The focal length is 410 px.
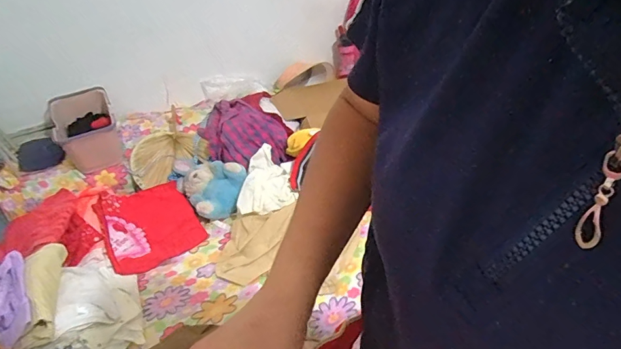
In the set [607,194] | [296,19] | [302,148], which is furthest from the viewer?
[296,19]

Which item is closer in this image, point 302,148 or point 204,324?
point 204,324

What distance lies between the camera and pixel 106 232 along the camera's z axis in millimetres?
1212

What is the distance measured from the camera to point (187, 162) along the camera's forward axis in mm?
1414

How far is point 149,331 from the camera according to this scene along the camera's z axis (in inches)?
40.03

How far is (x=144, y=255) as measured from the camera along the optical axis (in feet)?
3.95

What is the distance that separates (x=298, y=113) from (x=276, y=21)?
0.39m

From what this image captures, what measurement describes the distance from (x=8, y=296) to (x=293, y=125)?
0.97m

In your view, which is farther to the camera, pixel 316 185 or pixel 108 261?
pixel 108 261

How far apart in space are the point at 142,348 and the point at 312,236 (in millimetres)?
878

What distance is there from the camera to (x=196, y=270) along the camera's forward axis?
1.17m

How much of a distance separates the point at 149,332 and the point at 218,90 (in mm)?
1031

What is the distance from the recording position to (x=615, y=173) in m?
0.14

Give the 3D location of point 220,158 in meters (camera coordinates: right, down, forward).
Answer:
(-0.315, -0.056, 1.419)

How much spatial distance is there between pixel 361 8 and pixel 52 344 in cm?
97.9

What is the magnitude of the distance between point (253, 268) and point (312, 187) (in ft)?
2.76

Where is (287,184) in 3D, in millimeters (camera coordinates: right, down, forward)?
(-71, 32, 1274)

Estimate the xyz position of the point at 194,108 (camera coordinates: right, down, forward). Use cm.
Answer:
(-48.5, -27.7, 169.3)

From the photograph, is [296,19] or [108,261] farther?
[296,19]

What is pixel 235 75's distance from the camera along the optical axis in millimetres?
1728

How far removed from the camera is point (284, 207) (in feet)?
4.00

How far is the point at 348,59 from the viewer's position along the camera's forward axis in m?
1.81

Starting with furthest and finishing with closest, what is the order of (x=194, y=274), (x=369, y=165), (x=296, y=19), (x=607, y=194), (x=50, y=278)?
1. (x=296, y=19)
2. (x=194, y=274)
3. (x=50, y=278)
4. (x=369, y=165)
5. (x=607, y=194)
